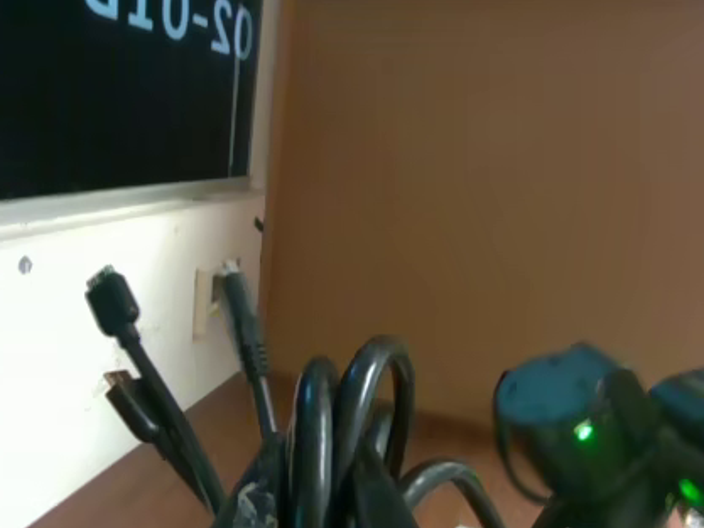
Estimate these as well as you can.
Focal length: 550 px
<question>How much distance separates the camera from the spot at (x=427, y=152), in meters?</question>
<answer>0.991 m</answer>
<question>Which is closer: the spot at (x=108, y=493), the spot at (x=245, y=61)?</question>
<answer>the spot at (x=108, y=493)</answer>
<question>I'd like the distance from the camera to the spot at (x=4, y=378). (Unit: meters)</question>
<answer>0.575 m</answer>
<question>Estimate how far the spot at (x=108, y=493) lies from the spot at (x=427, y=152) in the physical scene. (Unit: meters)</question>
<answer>0.742 m</answer>
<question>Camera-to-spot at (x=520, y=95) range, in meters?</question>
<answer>0.921 m</answer>
